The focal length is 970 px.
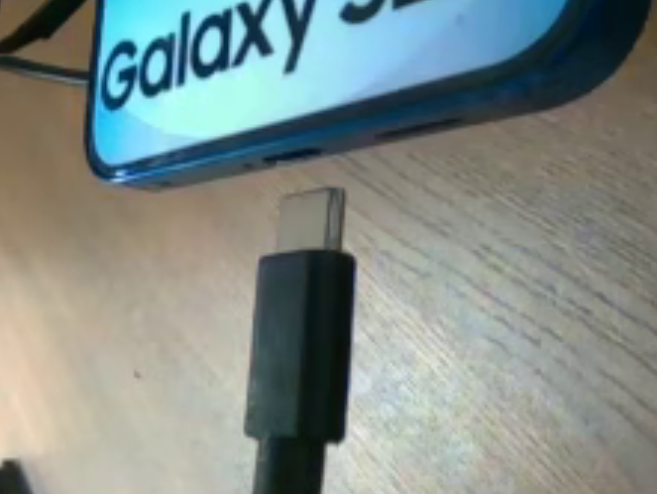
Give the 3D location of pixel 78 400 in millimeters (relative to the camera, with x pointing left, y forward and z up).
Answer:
(139, 532, -84)

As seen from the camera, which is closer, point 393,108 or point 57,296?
point 393,108

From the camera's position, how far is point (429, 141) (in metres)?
0.298

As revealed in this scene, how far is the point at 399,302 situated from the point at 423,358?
20 mm

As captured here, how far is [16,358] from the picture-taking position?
61.8cm

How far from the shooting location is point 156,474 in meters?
0.455

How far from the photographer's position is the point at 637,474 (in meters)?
0.239

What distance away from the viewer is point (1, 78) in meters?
0.642

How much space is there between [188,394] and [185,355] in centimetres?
1.7

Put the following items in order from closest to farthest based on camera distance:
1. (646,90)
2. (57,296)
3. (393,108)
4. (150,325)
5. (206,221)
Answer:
(393,108) < (646,90) < (206,221) < (150,325) < (57,296)

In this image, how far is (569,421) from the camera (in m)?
0.256

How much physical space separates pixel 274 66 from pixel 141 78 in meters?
0.025

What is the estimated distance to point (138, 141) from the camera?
4.40 inches

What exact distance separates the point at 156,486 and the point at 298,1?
0.395m

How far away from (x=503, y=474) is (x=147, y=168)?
19.3 centimetres

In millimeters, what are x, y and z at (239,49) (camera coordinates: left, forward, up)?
(9, 99, 20)

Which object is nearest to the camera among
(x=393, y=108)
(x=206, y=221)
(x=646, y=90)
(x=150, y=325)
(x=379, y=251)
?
(x=393, y=108)

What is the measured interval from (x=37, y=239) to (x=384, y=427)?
340 millimetres

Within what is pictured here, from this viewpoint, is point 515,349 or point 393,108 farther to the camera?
point 515,349

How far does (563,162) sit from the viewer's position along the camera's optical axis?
256 millimetres

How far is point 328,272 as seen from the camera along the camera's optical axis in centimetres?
10.1

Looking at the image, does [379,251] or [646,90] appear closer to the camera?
[646,90]

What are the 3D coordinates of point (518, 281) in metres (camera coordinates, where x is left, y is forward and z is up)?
(-0.052, 0.270, -0.009)
